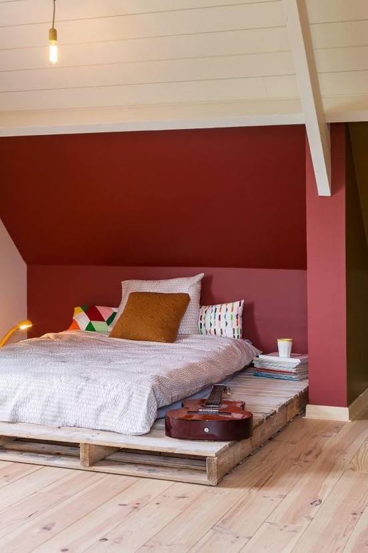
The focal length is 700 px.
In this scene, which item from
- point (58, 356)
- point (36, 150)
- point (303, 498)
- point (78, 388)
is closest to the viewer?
point (303, 498)

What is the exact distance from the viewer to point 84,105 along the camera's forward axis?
4.65 m

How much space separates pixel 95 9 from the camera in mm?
3887

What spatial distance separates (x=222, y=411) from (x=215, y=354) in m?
1.09

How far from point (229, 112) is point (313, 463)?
215 centimetres

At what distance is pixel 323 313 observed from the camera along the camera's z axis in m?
4.73

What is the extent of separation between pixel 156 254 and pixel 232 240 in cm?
74

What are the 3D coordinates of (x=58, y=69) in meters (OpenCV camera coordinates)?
(-0.79, -1.30, 4.42)

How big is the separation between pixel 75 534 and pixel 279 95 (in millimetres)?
2802

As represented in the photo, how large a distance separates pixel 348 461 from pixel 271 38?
2352mm

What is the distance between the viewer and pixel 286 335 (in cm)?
563

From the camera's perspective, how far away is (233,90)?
434 cm

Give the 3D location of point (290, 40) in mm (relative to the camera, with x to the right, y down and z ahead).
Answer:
(548, -1215, 3633)

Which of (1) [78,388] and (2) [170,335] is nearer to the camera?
(1) [78,388]

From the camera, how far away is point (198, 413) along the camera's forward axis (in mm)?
3701

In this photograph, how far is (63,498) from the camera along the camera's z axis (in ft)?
10.7

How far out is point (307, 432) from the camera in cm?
436

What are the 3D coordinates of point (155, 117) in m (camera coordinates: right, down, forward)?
(-0.18, -1.02, 4.53)

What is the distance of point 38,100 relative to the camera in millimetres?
4711

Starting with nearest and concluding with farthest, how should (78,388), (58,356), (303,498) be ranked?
(303,498) < (78,388) < (58,356)

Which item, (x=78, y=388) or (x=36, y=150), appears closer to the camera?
(x=78, y=388)

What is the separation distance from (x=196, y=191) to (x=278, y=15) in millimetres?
1810

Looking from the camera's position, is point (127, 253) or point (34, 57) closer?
point (34, 57)
